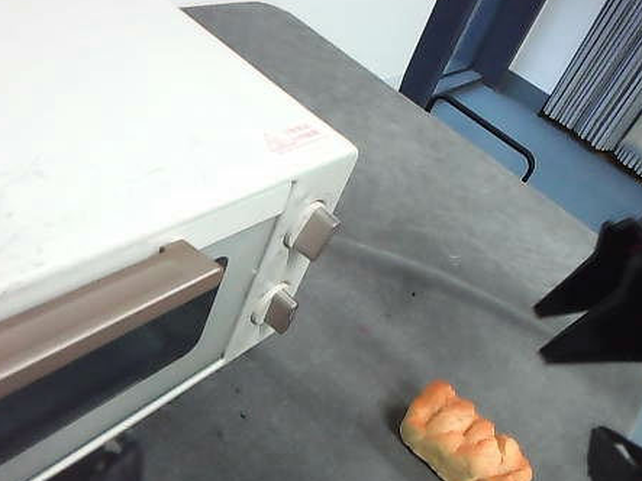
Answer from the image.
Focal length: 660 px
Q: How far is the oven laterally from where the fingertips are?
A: Left 12.9 cm
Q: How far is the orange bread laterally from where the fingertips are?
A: Right 7.3 cm
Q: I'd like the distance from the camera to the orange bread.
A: 49.2 cm
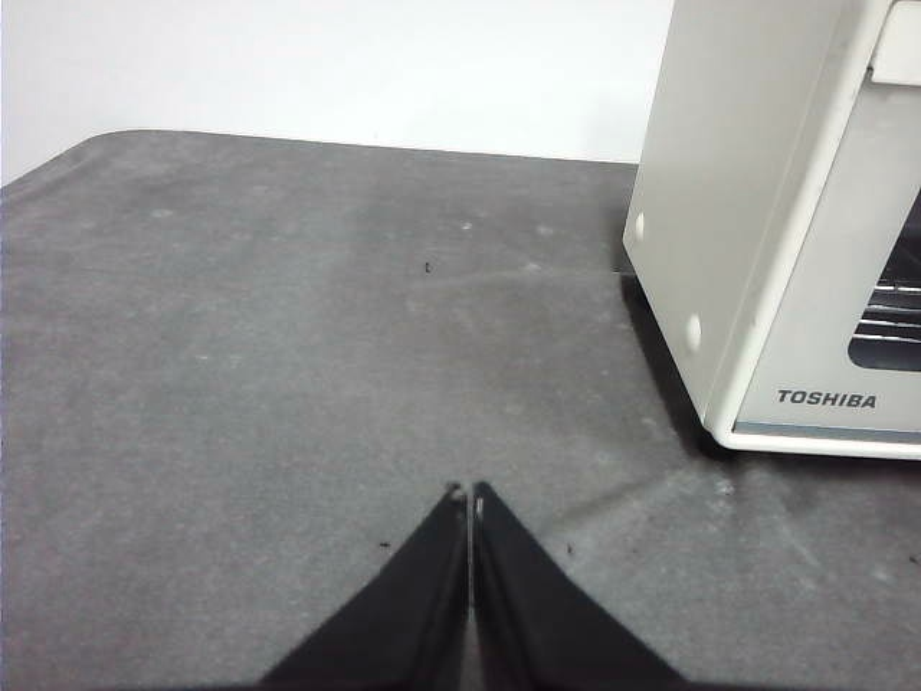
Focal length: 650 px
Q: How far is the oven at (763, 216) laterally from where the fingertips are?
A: Right 10.5 cm
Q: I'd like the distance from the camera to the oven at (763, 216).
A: 23.9 cm
